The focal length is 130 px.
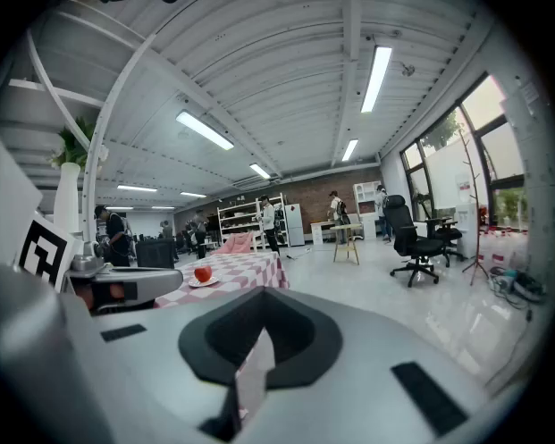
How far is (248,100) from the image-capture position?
1628 mm

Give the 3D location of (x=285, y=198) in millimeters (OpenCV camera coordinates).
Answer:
(312, -896, 5182)

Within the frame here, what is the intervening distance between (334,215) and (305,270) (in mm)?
2417

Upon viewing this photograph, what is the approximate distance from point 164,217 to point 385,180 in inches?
341.66

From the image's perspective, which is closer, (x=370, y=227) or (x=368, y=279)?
(x=368, y=279)

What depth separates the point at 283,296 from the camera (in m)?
0.086

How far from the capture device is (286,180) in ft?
16.645

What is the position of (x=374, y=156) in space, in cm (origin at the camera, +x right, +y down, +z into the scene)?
(364.2, -243.1, 427.3)

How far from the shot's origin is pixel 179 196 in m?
4.772

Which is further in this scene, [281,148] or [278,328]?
[281,148]

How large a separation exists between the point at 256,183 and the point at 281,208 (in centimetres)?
144.1

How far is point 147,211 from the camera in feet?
12.904

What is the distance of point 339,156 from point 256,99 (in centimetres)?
345.5

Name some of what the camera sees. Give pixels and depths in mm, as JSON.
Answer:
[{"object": "apple", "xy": [201, 274], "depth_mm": 504}]

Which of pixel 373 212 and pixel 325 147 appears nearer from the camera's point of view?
pixel 325 147

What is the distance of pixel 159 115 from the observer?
130.6cm

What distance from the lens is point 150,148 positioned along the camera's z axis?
1.901m

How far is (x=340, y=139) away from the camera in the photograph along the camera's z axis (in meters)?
2.919
